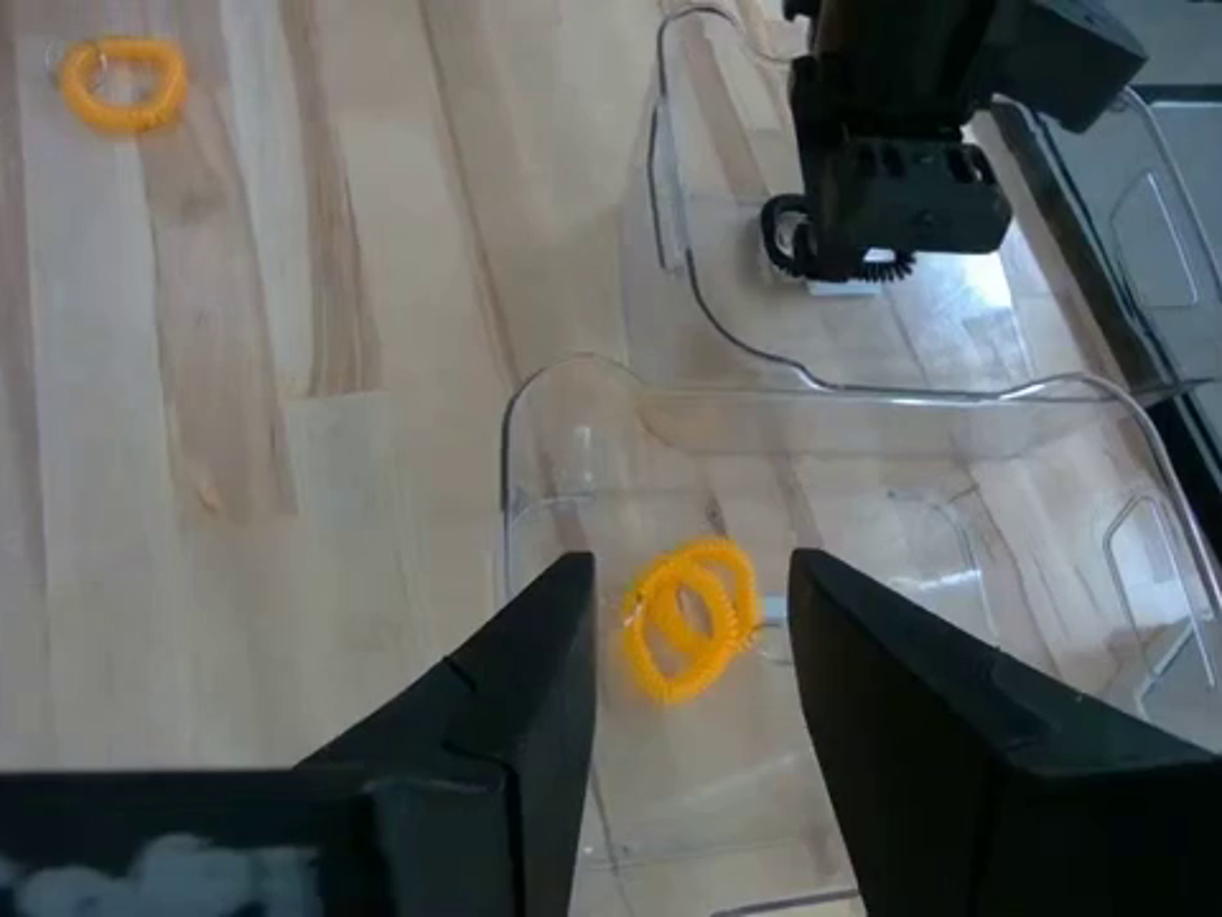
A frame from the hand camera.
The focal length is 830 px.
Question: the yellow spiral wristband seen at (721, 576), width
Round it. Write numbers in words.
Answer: seven centimetres

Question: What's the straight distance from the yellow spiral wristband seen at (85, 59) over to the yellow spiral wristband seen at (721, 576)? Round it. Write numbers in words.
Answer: thirty-seven centimetres

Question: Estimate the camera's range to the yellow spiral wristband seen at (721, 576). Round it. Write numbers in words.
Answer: thirty-five centimetres

